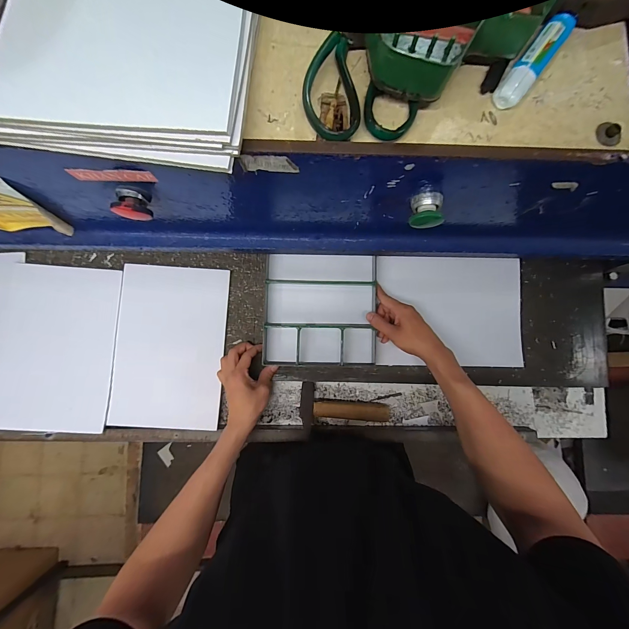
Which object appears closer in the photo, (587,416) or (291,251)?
(291,251)

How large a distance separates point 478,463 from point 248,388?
1.177ft

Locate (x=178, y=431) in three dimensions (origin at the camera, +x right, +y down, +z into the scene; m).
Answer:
(-0.249, 0.216, 0.545)

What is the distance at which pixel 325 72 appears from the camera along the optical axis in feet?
0.896

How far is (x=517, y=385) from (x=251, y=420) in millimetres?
503

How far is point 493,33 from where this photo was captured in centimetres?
24.8

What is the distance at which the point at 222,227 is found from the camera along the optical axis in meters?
0.442

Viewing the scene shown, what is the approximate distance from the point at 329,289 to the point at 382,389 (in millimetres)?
224

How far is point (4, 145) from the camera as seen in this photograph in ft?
0.831

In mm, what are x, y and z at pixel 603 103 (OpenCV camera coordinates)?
(267, -195, 267)

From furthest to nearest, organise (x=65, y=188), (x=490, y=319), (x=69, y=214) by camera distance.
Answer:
1. (x=490, y=319)
2. (x=69, y=214)
3. (x=65, y=188)

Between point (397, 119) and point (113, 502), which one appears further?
point (113, 502)

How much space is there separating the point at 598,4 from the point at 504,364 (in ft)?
1.603

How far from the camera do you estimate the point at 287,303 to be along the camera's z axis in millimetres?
575

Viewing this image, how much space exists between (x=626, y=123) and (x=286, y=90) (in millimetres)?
310

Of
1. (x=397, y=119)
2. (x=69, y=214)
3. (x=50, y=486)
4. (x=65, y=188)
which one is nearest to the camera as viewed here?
(x=397, y=119)

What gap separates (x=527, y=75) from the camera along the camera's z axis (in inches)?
9.99

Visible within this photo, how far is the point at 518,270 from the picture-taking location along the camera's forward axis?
1.847ft

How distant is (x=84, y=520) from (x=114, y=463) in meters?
0.329

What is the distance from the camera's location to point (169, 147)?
239mm

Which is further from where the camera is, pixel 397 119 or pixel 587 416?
pixel 587 416

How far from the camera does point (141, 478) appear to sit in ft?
4.365

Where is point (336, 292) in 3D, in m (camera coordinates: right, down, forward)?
(0.044, -0.043, 0.596)
